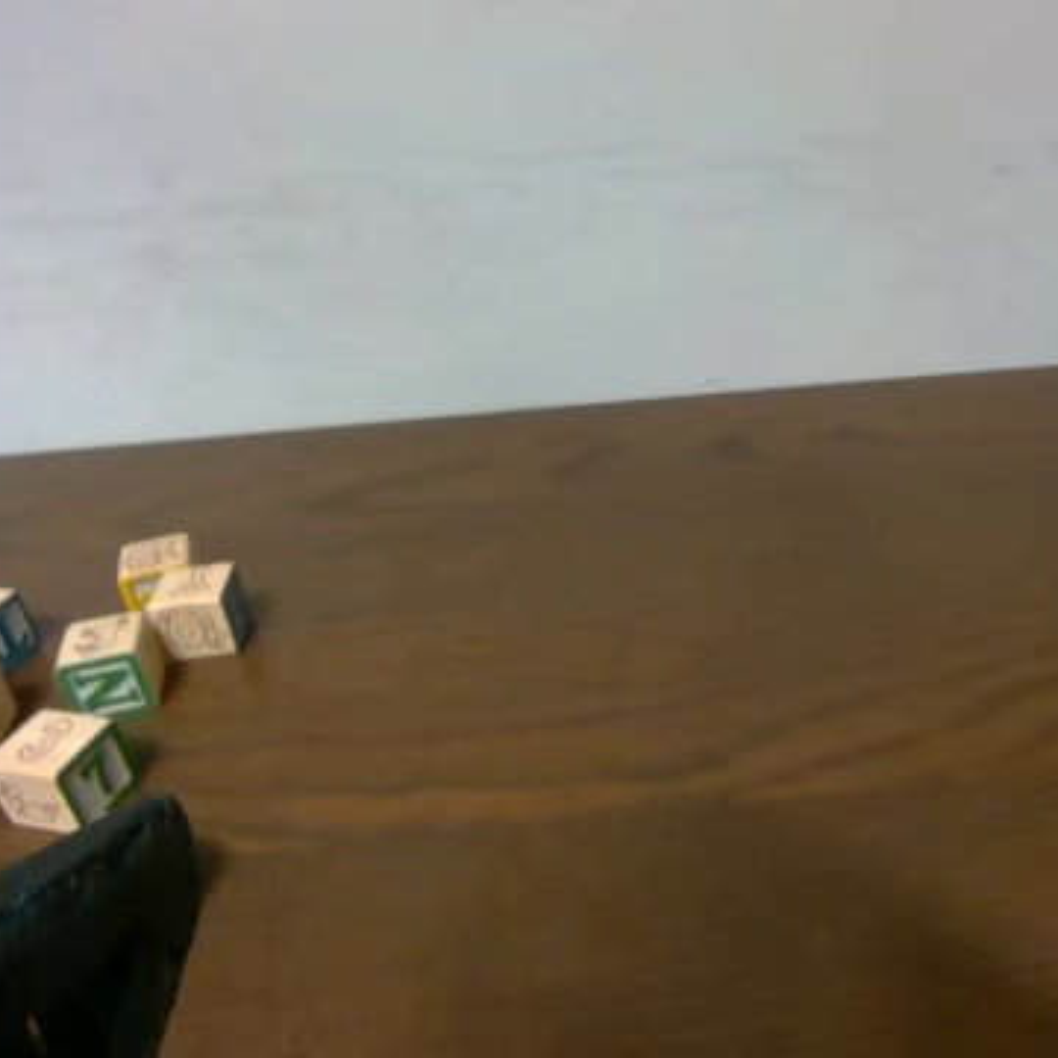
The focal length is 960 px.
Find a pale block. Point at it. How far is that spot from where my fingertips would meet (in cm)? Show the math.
Where the fingertips would meet: at (647, 874), depth ~ 9.5 cm
Pale block: at (198, 606), depth ~ 39.1 cm
Forward = object depth - fingertip depth = 39.1 - 9.5 = 29.6 cm
Right of the fingertips ~ -18.5 cm
Down from the fingertips ~ -0.1 cm
Distance = sqrt(forward**2 + right**2 + down**2) = sqrt(29.6**2 + (-18.5)**2 + (-0.1)**2) = 34.9 cm
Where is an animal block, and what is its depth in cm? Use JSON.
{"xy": [60, 768], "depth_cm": 31.1}
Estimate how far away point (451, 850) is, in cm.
31.2
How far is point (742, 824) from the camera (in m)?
0.314
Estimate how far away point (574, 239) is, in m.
0.562
